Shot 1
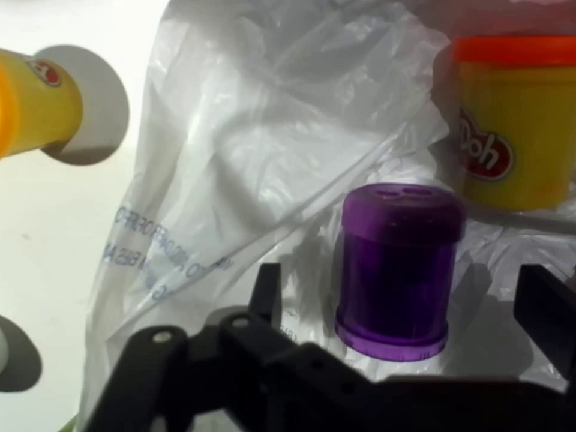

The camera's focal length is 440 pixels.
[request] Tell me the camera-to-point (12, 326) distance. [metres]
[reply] 0.238m
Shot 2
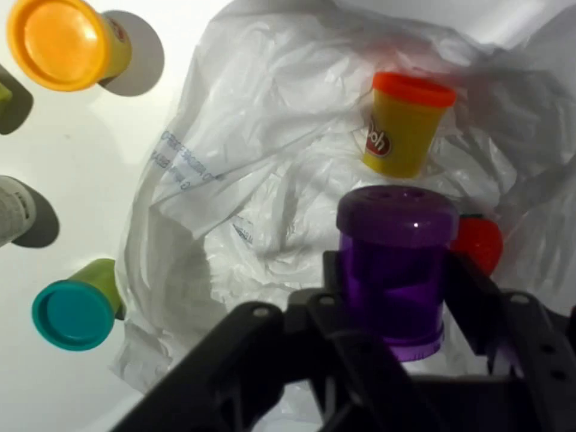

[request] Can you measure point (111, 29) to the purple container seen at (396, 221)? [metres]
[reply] 0.205m
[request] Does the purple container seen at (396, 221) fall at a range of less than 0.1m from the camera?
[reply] No
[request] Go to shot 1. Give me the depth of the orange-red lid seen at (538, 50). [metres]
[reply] 0.125m
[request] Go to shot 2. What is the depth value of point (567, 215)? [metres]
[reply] 0.299m
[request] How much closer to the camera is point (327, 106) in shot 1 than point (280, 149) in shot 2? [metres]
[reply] 0.117m
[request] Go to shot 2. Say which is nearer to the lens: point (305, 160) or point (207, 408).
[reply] Point (207, 408)
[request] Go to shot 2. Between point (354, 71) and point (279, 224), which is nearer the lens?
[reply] Point (354, 71)
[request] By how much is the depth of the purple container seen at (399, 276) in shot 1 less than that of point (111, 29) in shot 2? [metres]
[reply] 0.113m
